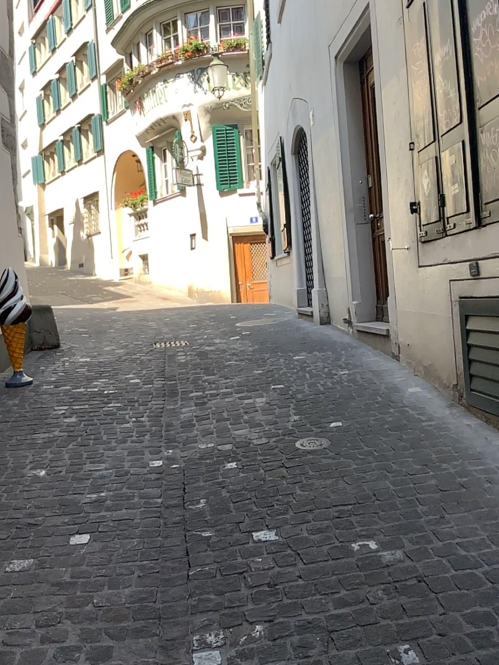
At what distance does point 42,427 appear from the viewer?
460cm

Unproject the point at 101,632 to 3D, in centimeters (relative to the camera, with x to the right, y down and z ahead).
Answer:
(-47, 96, 239)

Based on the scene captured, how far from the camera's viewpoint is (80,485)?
3.65m

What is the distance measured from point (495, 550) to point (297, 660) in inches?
35.8

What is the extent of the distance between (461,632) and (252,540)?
3.12 feet

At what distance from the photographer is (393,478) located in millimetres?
3405

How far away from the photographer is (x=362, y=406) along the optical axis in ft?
15.1

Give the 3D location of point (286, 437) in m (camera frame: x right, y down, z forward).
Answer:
(0.21, 0.59, 4.14)

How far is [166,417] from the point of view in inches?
185

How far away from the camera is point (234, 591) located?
2.58 meters

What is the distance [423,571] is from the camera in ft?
8.47

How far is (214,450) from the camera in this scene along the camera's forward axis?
13.2 feet

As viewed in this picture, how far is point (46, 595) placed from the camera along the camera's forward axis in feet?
8.65

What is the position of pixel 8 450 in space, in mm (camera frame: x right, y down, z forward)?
(-1362, 670, 4188)
